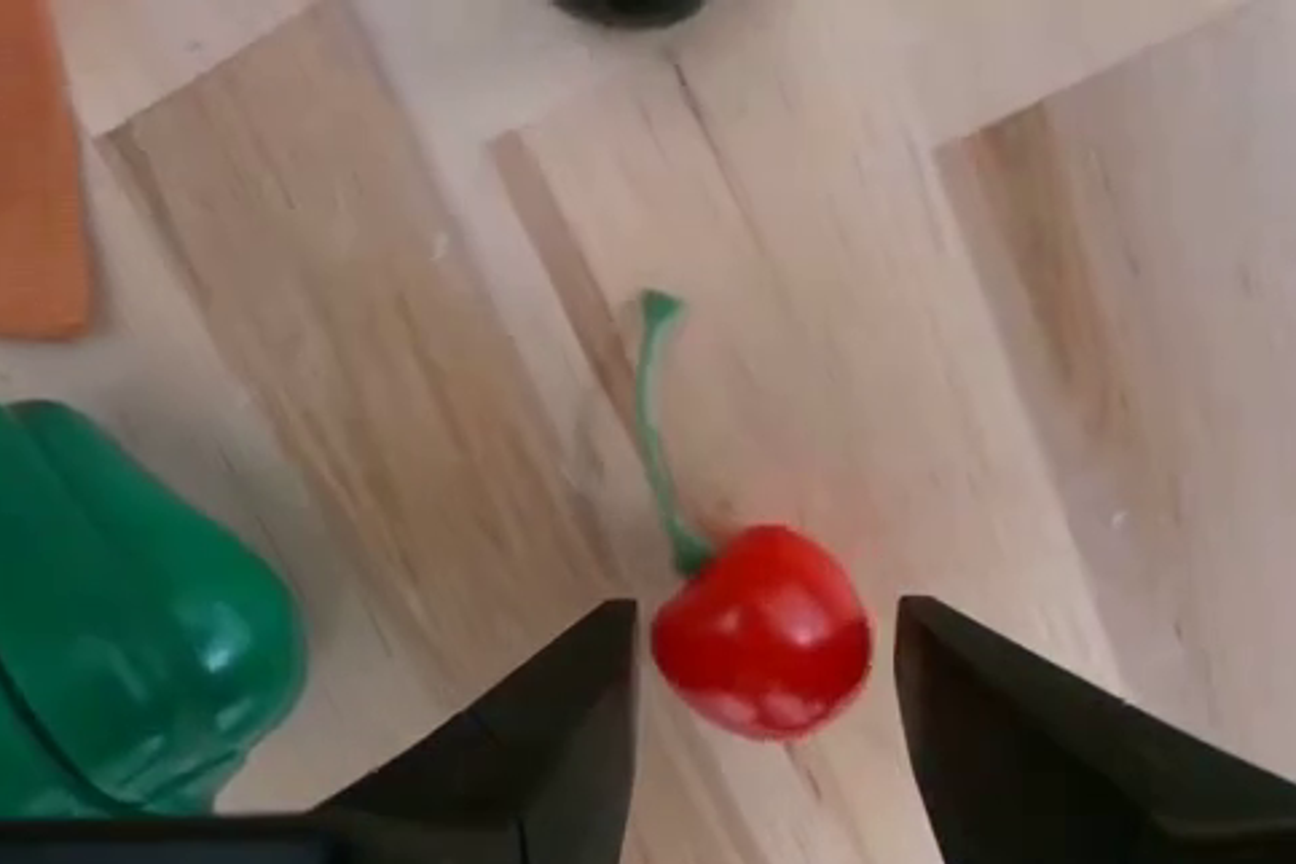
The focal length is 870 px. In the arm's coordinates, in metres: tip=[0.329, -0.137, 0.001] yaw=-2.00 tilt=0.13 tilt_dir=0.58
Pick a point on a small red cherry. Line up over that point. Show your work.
Small red cherry: at (758, 631)
Where the gripper would land: (780, 630)
Error right in the picture ≈ -0.003 m
Error up in the picture ≈ 0.002 m
Picture right, in the arm's axes = (cos(yaw), sin(yaw)) = (cos(-2.00), sin(-2.00)) = (-0.416, -0.909)
Picture up, in the arm's axes = (-sin(yaw), cos(yaw)) = (0.909, -0.416)
Move = error right × picture right + error up × picture up = -0.003 × (-0.416, -0.909) + 0.002 × (0.909, -0.416) = (0.003, 0.002) m
New position = tip + move = (0.329, -0.137) + (0.003, 0.002) = (0.332, -0.135) m
Length of the move = √(0.003² + 0.002²) = 0.004 m
Lined up before the move (within 0.02 m)? 0.004 < 0.02, so yes
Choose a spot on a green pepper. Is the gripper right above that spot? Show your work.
Green pepper: at (38, 618)
Where the gripper would land: (780, 630)
Error right in the picture ≈ -0.075 m
Error up in the picture ≈ 0.011 m
Picture right, in the arm's axes = (cos(yaw), sin(yaw)) = (cos(-2.00), sin(-2.00)) = (-0.416, -0.909)
Picture up, in the arm's axes = (-sin(yaw), cos(yaw)) = (0.909, -0.416)
Move = error right × picture right + error up × picture up = -0.075 × (-0.416, -0.909) + 0.011 × (0.909, -0.416) = (0.041, 0.064) m
New position = tip + move = (0.329, -0.137) + (0.041, 0.064) = (0.370, -0.073) m
Length of the move = √(0.041² + 0.064²) = 0.076 m
Lined up (within 0.02 m)? 0.076 ≥ 0.02, so no
